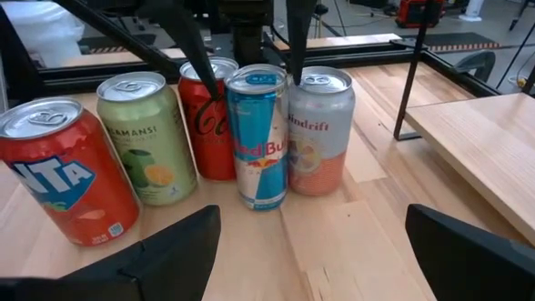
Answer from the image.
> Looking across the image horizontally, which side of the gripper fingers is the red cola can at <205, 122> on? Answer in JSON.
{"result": "left"}
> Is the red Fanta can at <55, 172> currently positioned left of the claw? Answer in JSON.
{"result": true}
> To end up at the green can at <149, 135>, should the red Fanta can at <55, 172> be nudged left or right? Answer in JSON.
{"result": "right"}
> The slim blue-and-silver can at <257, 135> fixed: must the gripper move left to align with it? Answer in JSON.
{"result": true}
